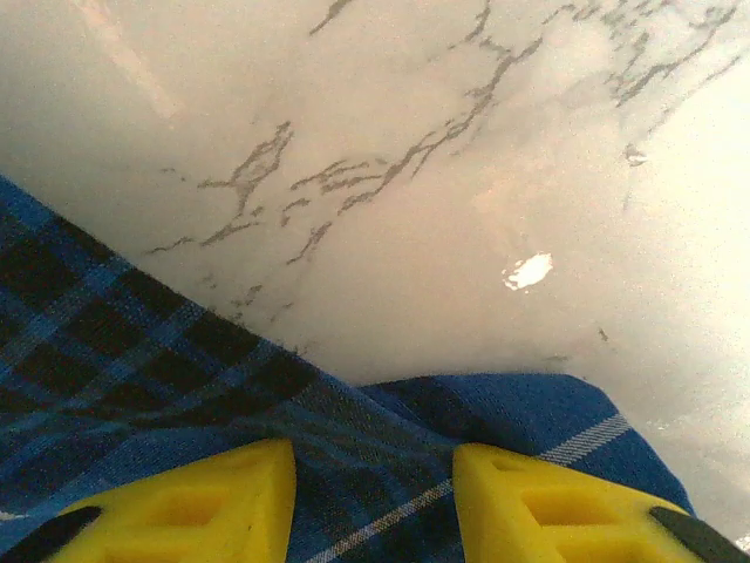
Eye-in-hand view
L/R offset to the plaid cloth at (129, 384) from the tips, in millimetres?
left: 45 millimetres
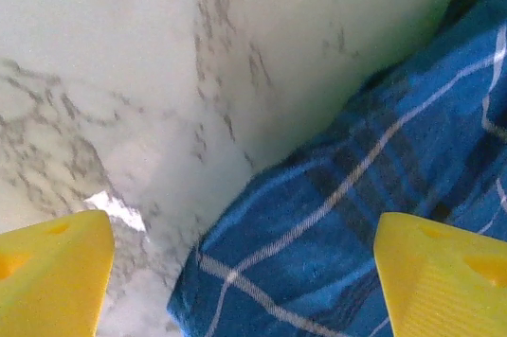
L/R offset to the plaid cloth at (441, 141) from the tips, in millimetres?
right: 64 millimetres
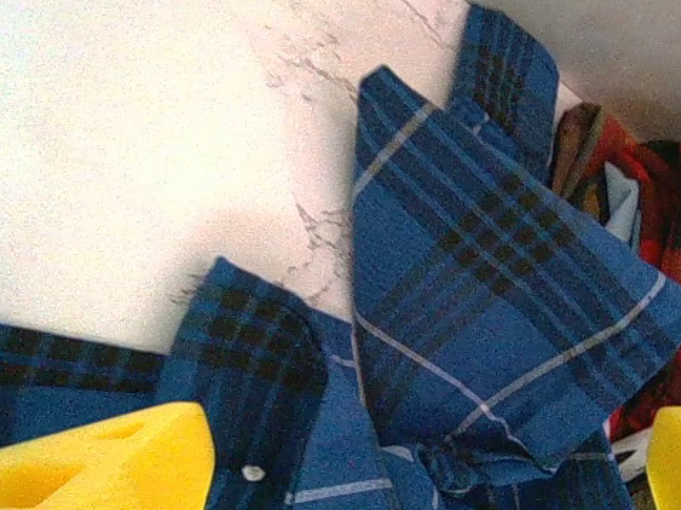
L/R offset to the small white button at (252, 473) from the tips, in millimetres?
left: 61 millimetres
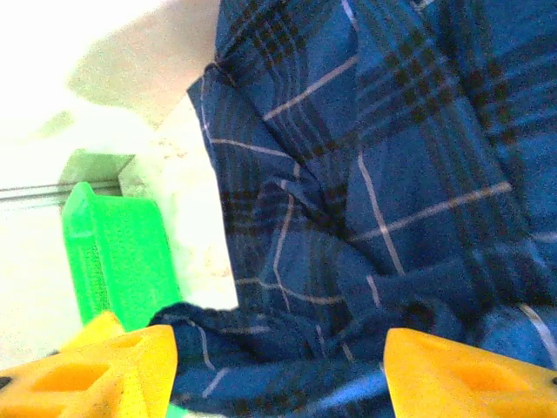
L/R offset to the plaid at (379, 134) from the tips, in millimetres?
right: 55 millimetres
